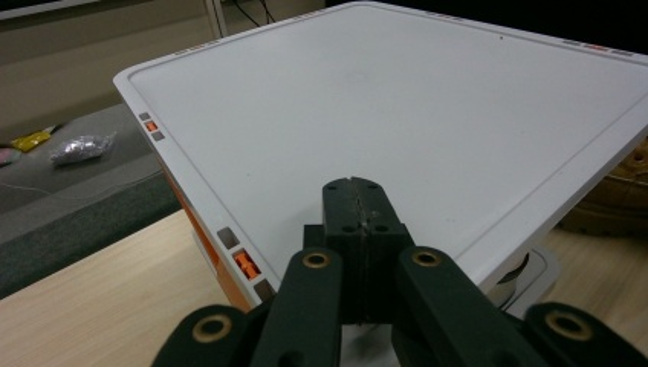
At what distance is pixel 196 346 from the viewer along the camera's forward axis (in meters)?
0.05

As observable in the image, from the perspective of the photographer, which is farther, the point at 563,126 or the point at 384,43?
the point at 384,43

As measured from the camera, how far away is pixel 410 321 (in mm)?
68

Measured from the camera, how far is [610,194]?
10.88 inches

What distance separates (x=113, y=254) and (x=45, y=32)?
1135mm

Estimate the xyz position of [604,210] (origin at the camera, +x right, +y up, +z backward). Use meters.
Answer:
(0.243, -0.023, -0.285)

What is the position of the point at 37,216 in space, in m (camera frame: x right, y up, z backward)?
(-1.127, -0.128, -1.294)

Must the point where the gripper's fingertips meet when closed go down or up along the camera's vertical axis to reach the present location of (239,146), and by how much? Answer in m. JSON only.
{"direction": "up", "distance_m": 0.025}

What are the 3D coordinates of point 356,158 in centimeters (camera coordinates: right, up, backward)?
(1.3, 1.0, -13.5)

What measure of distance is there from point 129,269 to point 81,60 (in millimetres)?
1168

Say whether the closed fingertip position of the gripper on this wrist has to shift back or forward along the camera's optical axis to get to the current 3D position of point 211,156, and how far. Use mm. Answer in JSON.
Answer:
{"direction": "forward", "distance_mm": 36}

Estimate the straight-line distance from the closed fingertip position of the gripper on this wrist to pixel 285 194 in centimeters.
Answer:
2.9

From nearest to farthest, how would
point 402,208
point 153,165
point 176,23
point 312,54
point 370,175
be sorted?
point 402,208
point 370,175
point 312,54
point 176,23
point 153,165

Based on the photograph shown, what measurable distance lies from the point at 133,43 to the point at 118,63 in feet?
0.30

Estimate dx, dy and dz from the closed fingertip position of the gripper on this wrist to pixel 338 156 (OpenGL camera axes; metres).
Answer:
(-0.003, 0.019, -0.026)

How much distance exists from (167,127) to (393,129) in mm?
115

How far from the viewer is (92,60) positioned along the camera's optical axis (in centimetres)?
115.7

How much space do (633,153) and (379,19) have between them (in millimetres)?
233

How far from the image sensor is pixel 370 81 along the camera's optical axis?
194 millimetres

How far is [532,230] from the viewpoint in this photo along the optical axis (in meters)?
0.10

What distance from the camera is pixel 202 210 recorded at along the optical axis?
0.399ft

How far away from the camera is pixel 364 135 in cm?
15.4

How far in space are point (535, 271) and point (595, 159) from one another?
0.18 m

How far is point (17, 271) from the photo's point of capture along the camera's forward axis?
109.6 centimetres

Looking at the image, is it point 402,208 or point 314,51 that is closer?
point 402,208

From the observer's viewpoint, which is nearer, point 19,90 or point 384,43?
point 384,43

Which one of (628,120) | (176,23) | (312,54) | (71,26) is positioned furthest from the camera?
(176,23)
